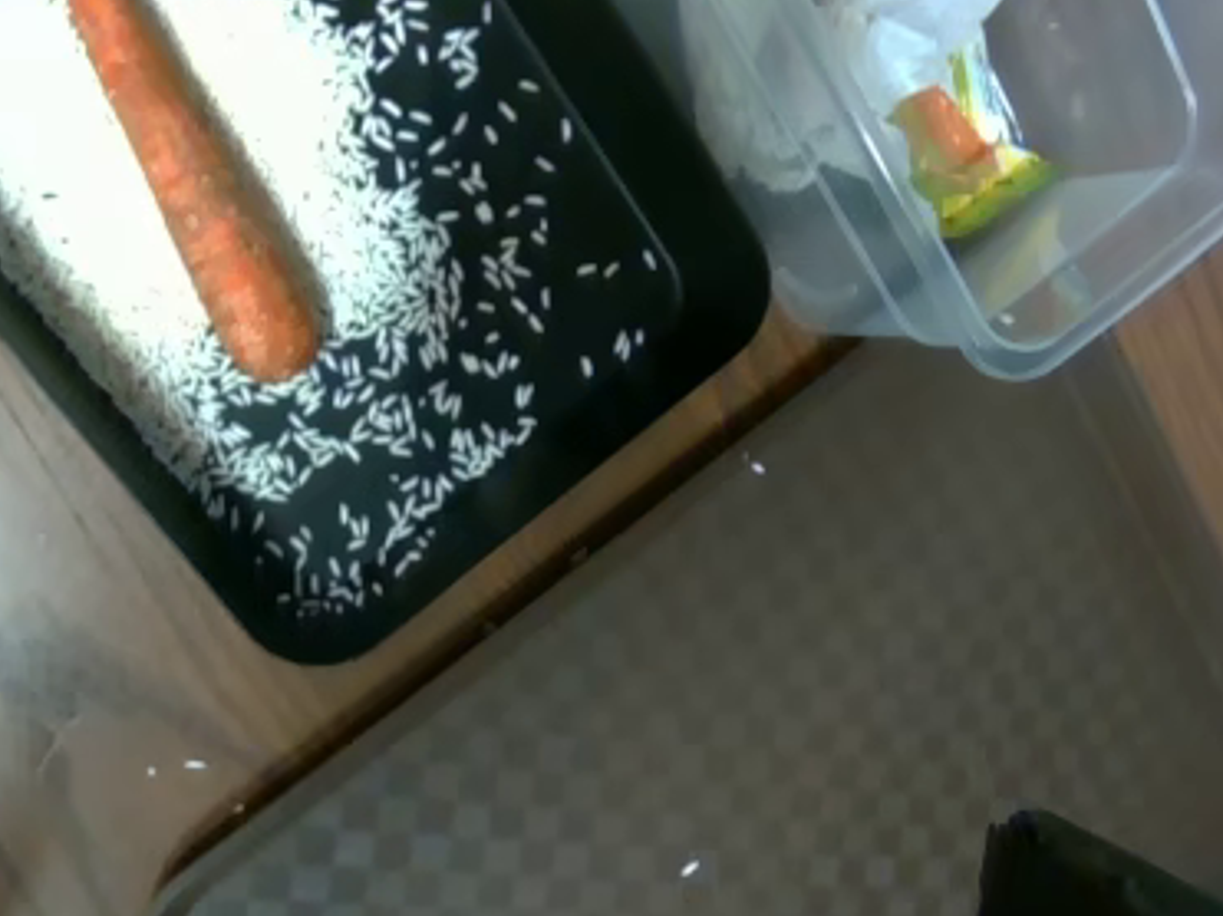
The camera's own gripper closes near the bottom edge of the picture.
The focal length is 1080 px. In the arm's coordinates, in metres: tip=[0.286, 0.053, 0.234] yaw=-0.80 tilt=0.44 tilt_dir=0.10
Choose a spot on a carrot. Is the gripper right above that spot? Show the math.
Carrot: at (242, 261)
Spot straight below the gripper: (241, 516)
Offset right in the picture ≈ 0.000 m
Offset up in the picture ≈ 0.073 m
Picture right, in the arm's axes = (cos(yaw), sin(yaw)) = (cos(-0.80), sin(-0.80)) = (0.697, -0.717)
Picture up, in the arm's axes = (-sin(yaw), cos(yaw)) = (0.717, 0.697)
Move = offset right × picture right + offset up × picture up = 0.000 × (0.697, -0.717) + 0.073 × (0.717, 0.697) = (0.052, 0.051) m
Target = tip + move = (0.286, 0.053) + (0.052, 0.051) = (0.338, 0.104) m
Length of the move = √(0.052² + 0.051²) = 0.073 m
Lined up (within 0.02 m)? 0.073 ≥ 0.02, so no
